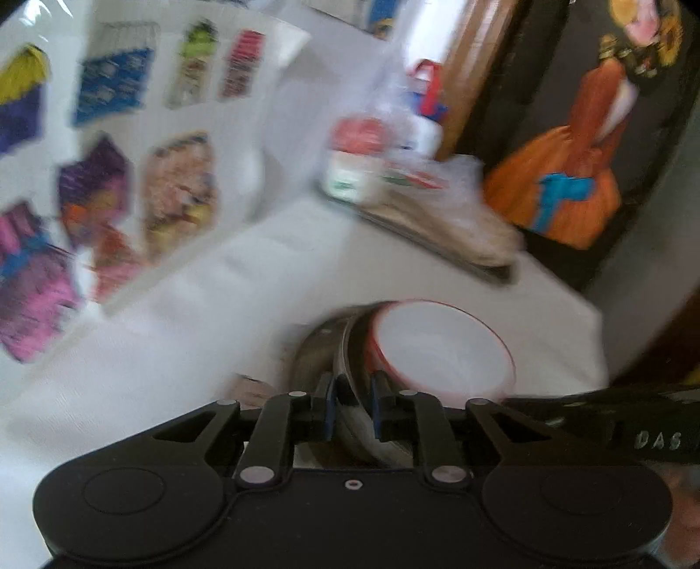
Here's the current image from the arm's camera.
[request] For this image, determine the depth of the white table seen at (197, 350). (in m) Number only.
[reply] 0.225
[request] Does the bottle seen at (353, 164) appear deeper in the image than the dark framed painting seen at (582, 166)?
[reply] no
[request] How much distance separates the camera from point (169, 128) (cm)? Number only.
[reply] 18.6
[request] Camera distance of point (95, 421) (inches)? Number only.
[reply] 6.1
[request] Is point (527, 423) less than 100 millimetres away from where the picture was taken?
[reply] yes
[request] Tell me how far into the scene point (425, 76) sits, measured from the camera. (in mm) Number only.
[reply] 421
